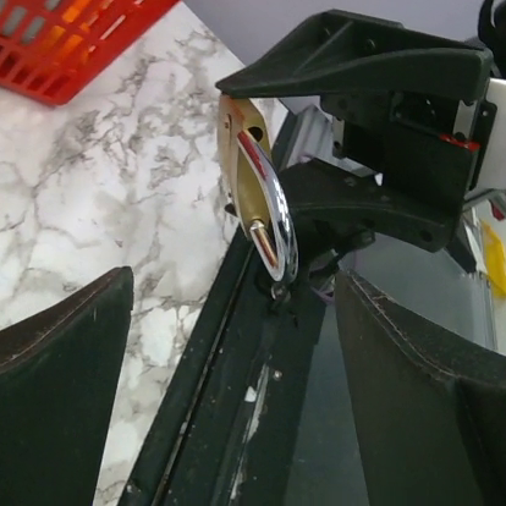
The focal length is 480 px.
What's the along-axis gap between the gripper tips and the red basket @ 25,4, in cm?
about 27.1 centimeters
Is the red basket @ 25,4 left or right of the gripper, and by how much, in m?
0.164 meters left
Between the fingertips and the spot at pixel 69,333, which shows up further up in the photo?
the fingertips
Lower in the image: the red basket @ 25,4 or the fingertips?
the fingertips
